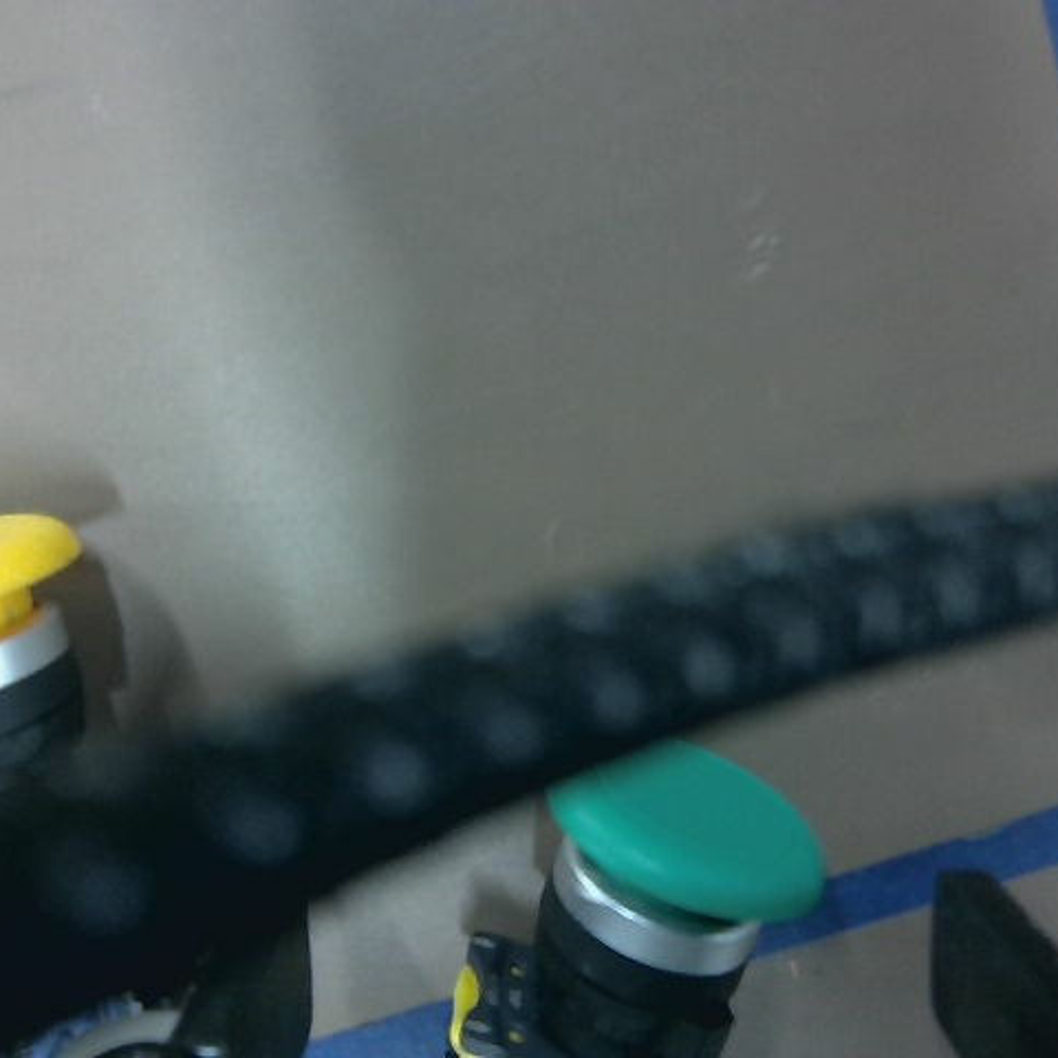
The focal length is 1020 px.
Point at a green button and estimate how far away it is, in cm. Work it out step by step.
Pixel: (682, 825)
Edges: (571, 780), (822, 881)
Apparent span = √((822 − 571)² + (881 − 780)²) = 271 px
Physical span ≈ 3.6 cm
Depth = focal length × physical span ÷ apparent span = 1020 × 3.6 ÷ 271 = 13.5 cm
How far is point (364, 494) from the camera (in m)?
0.15
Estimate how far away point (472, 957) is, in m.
0.16
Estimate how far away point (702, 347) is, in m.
0.15
